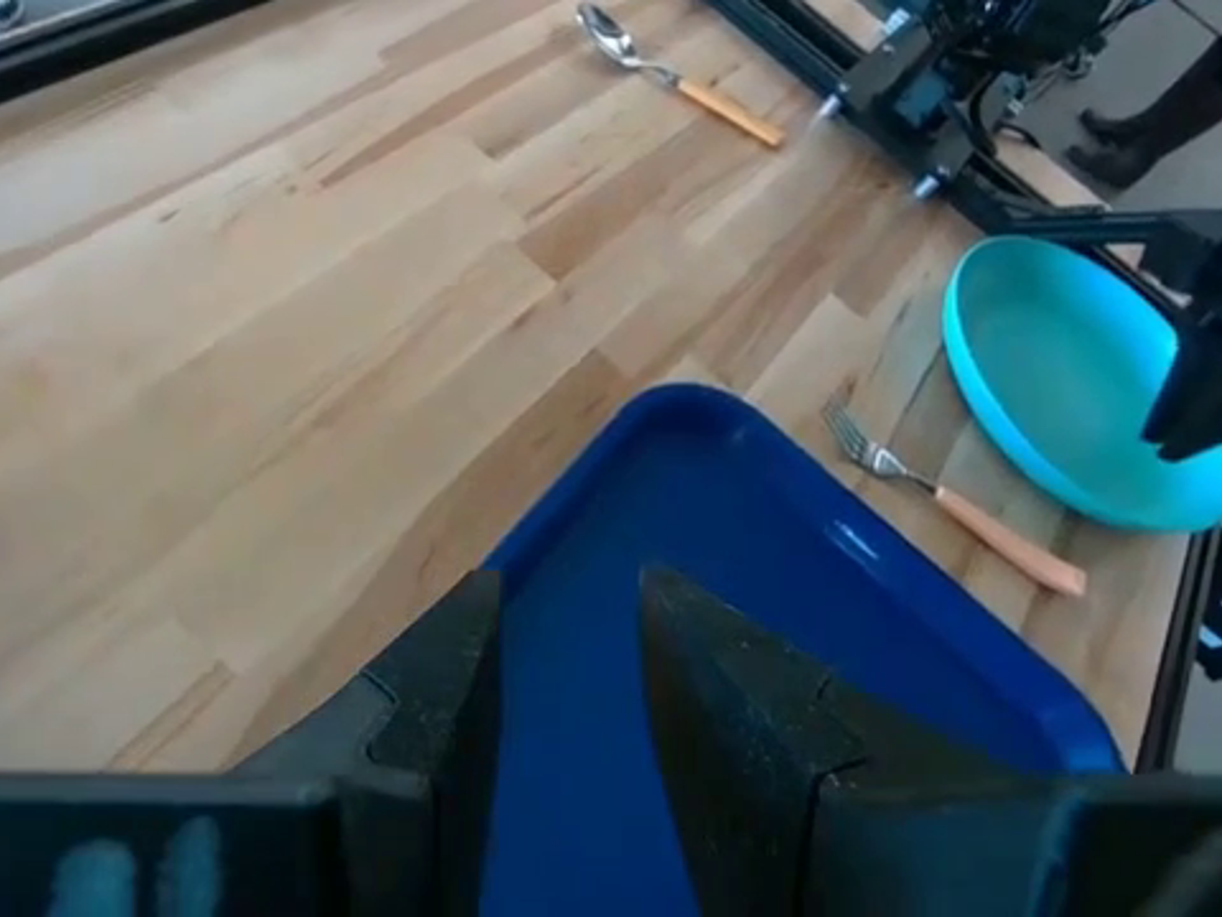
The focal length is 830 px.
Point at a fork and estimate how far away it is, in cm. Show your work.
Location: (1039, 564)
Opposite edges: (823, 417), (1079, 593)
Size in the image = √((1079 - 823)² + (593 - 417)²) = 311 px
True size ≈ 20.0 cm
Depth = focal length × true size / size in the image = 830 × 20.0 / 311 = 53.4 cm
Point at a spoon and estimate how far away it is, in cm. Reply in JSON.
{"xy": [711, 100], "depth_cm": 65.7}
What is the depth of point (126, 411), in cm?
39.2
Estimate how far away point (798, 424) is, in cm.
53.1
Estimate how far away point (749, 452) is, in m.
0.496
